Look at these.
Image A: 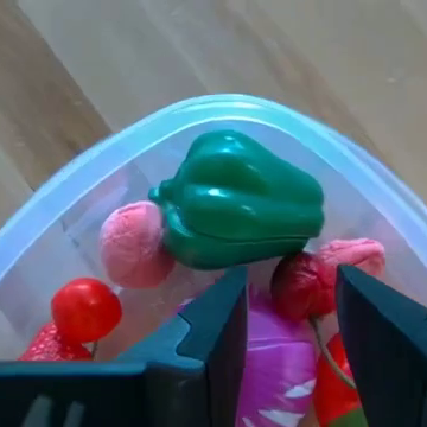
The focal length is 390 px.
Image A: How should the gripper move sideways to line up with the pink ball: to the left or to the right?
left
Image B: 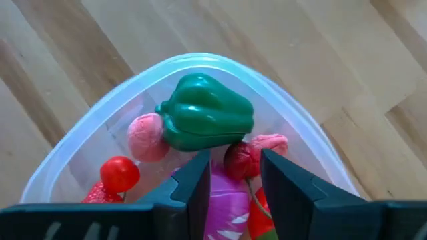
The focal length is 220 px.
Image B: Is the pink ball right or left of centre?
left
